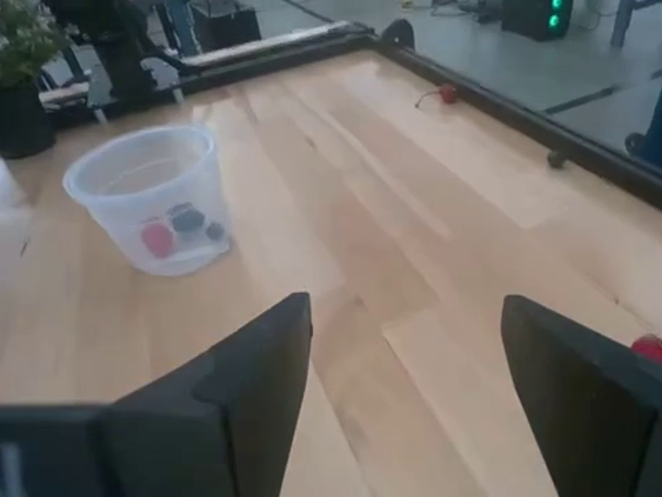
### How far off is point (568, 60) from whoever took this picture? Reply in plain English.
Maybe 99.6 inches.

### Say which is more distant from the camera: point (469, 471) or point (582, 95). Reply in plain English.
Point (582, 95).

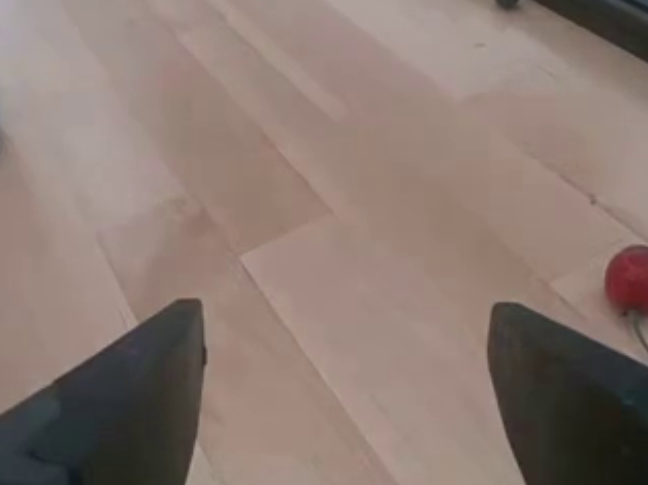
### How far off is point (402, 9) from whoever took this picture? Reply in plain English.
Maybe 15.6 inches.

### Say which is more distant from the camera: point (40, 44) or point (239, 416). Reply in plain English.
Point (40, 44).

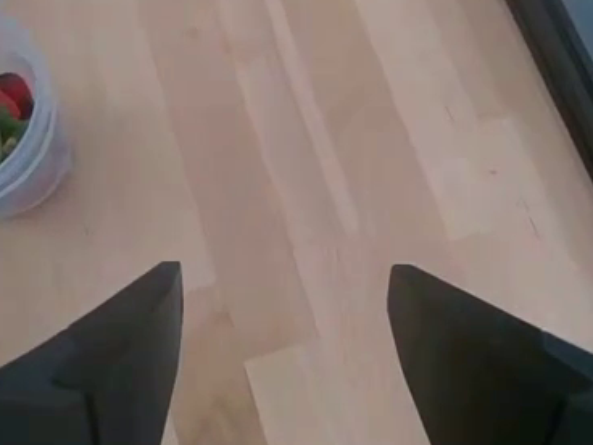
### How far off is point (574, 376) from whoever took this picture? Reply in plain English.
Maybe 2.7 inches.

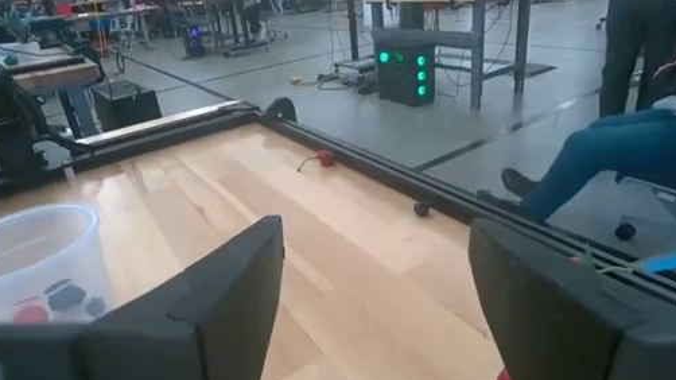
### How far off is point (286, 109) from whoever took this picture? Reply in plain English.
Maybe 30.1 inches.

